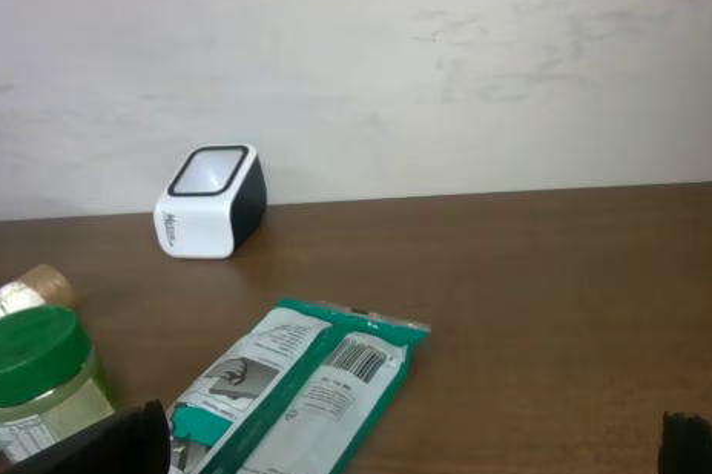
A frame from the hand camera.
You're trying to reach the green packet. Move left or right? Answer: left
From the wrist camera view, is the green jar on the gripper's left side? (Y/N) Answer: Y.
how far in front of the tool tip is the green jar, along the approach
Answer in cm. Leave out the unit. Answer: 14.3
